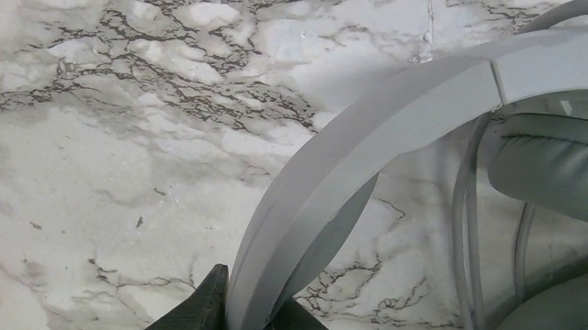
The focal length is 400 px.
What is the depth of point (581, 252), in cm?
18.6
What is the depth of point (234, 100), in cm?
17.6
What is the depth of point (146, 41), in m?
0.171
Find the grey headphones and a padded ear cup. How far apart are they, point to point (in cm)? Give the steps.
Grey headphones: pixel (563, 77), depth ≈ 7.6 cm
Padded ear cup: pixel (571, 164), depth ≈ 9.8 cm
Gap in the image plane ≈ 2.3 cm
Depth gap = 9.8 − 7.6 = 2.2 cm
Straight-line distance = √(gap in the image plane² + depth gap²) = √(2.3² + 2.2²) = 3.2 cm
